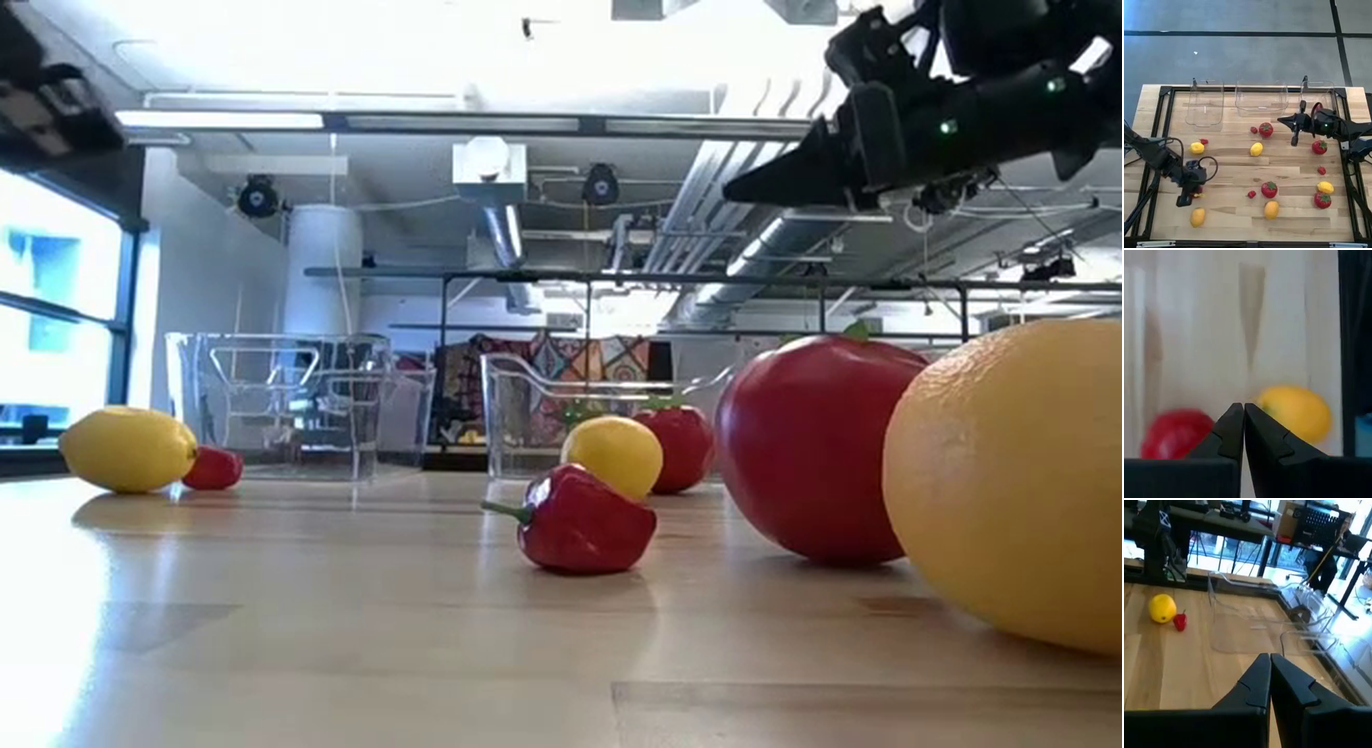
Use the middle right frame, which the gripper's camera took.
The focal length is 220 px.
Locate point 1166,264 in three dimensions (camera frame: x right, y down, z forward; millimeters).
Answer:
(-77, -103, 204)

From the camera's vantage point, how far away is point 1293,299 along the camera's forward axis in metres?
0.262

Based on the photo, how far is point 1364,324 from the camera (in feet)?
1.057

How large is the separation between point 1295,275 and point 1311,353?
0.092 meters

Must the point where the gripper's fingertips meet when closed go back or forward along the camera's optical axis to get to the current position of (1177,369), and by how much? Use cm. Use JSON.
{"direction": "forward", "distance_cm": 9.5}

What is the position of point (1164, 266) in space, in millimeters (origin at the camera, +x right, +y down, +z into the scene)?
(-79, -102, 203)

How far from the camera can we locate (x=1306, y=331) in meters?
0.267

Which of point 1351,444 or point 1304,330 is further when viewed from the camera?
point 1351,444

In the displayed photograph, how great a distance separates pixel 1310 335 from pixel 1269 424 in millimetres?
208

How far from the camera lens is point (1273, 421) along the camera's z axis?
84 millimetres

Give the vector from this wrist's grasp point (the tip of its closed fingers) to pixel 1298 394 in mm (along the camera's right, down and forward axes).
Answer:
(47, -1, 101)

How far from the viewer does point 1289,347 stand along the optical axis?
257mm

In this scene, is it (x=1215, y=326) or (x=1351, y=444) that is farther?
(x=1351, y=444)

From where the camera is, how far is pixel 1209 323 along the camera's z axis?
219 millimetres

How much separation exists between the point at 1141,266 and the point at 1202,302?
0.205 feet

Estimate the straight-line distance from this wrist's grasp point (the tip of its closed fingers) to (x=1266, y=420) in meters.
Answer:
0.025

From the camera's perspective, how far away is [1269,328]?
0.811 feet

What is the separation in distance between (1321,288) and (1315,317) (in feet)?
0.125

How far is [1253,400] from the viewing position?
23.6 centimetres

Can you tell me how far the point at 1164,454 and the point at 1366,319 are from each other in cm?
31.3

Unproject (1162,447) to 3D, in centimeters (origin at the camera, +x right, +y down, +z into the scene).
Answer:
(-6.1, 5.3, 15.3)

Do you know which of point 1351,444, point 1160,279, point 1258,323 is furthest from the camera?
point 1351,444

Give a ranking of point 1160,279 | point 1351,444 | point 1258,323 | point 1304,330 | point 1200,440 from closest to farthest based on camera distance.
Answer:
point 1200,440, point 1160,279, point 1258,323, point 1304,330, point 1351,444

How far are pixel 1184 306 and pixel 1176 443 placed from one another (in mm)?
127

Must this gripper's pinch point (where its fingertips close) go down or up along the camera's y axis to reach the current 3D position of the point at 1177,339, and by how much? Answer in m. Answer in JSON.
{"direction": "up", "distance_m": 0.053}

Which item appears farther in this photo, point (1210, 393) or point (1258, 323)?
point (1258, 323)

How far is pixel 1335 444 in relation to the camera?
280 millimetres
